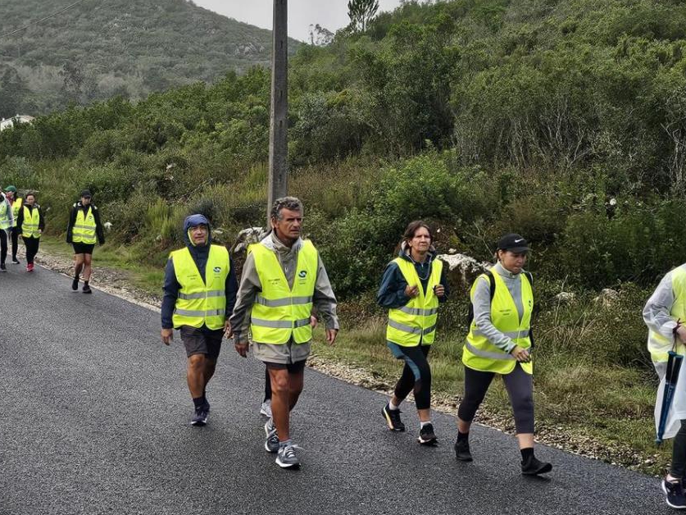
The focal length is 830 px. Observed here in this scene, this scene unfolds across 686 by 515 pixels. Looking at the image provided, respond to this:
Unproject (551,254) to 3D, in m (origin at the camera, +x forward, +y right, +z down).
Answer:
(12.37, 2.94, -0.03)

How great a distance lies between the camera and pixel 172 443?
262 inches

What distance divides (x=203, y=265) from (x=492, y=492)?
3.02 metres

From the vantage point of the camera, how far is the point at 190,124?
103 feet

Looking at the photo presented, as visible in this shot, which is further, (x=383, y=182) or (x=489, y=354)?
(x=383, y=182)

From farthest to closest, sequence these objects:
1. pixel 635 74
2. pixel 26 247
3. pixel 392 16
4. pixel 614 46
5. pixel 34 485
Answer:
pixel 392 16
pixel 614 46
pixel 26 247
pixel 635 74
pixel 34 485

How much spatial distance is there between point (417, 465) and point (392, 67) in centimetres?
1497

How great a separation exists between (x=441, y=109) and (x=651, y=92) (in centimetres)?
577

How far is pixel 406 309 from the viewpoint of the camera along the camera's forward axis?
7.05 metres

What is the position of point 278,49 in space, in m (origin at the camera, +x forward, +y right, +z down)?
(13.04, -1.02, -3.21)

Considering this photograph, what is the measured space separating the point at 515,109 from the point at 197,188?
32.5 ft

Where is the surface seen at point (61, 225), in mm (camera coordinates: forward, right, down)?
(25450, -8814, -1011)

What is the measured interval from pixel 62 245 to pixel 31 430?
1722 centimetres

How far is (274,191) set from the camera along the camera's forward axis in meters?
13.2

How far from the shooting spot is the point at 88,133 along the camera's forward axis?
35.8 metres

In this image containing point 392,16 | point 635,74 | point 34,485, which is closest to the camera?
point 34,485

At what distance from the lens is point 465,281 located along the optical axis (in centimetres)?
1203

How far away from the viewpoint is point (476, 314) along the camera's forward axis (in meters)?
6.28

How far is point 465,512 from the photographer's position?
17.6 ft

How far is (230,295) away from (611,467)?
3331 millimetres

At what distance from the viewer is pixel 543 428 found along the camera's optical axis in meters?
7.60

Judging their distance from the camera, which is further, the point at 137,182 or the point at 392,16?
the point at 392,16
